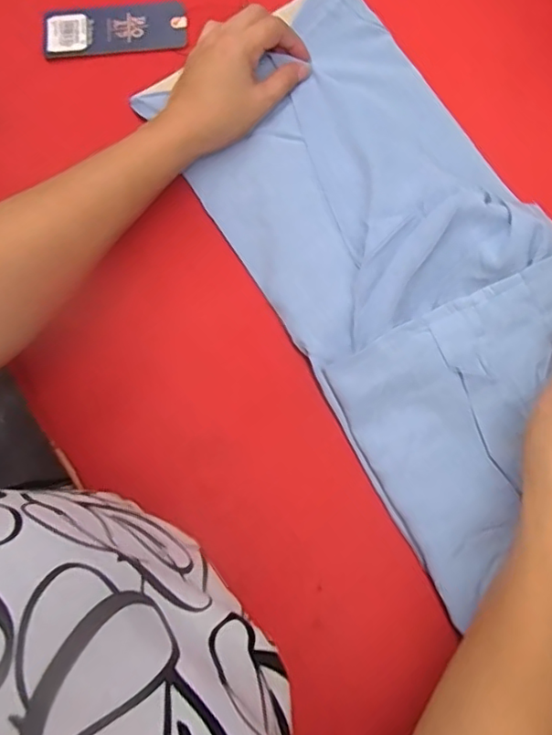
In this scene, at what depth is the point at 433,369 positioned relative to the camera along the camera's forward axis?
1.241 ft

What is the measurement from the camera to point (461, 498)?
1.260ft

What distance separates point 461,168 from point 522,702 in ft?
1.09

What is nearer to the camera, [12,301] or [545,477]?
[545,477]

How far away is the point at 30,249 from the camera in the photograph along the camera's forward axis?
364mm

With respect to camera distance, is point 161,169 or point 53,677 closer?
point 53,677

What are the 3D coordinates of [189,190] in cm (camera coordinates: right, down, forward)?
(-6.7, -14.3, 43.7)

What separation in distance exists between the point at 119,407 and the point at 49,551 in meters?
0.19

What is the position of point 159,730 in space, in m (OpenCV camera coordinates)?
(-0.042, 0.137, 0.238)

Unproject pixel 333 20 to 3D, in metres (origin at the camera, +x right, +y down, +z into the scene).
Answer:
(0.048, -0.292, 0.429)

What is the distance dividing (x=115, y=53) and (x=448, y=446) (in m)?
0.42

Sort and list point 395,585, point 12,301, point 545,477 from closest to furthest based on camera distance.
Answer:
point 545,477 → point 12,301 → point 395,585

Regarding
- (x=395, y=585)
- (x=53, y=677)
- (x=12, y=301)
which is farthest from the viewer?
(x=395, y=585)

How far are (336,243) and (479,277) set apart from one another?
10.5 cm

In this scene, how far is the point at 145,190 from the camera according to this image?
0.41m

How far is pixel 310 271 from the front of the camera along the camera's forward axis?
0.41 metres

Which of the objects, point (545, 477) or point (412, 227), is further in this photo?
point (412, 227)

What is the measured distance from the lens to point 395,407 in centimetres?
38.8

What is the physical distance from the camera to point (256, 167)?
16.65 inches

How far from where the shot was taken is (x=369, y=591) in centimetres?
40.7

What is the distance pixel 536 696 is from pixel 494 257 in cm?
25.4

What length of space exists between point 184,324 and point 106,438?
0.10m

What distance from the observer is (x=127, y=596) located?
0.885ft
